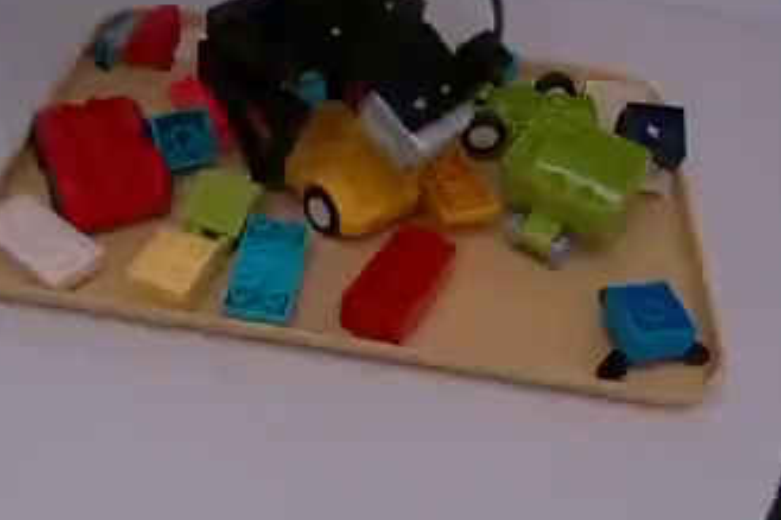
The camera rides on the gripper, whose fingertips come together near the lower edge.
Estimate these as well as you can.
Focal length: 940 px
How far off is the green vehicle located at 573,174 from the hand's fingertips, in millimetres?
423 mm.
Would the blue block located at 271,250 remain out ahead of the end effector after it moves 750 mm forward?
No.
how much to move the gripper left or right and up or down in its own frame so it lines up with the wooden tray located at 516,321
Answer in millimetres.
Right 92 mm, down 198 mm.
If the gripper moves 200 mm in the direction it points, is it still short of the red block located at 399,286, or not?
Yes.
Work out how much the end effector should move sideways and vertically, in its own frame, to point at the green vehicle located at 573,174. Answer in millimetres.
Right 129 mm, down 147 mm.
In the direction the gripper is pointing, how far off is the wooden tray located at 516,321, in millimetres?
314 mm.
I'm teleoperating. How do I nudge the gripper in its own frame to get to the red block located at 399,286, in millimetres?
Right 33 mm, down 173 mm, forward 306 mm.
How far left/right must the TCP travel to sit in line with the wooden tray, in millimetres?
Right 92 mm.
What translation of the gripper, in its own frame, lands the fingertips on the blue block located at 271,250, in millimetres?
Left 29 mm, down 165 mm, forward 326 mm.
